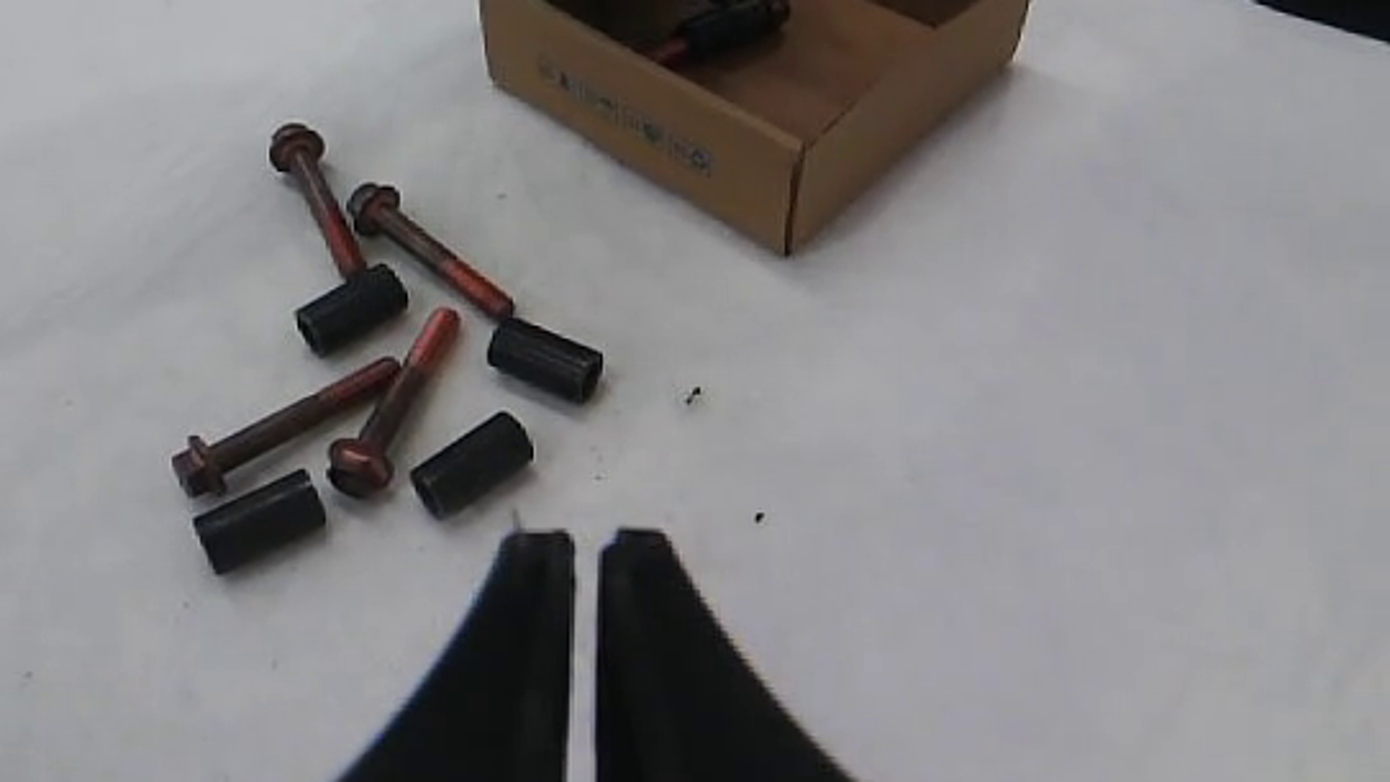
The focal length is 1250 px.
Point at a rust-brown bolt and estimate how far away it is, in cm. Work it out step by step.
Pixel: (201, 470)
Edges: (177, 477), (381, 394)
Size in the image = √((381 − 177)² + (477 − 394)²) = 220 px
Physical size ≈ 6.5 cm
Distance from the camera = focal length × physical size / size in the image = 1250 × 6.5 / 220 = 36.9 cm
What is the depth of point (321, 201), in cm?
44.2
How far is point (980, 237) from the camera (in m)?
0.440
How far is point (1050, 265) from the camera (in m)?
0.430
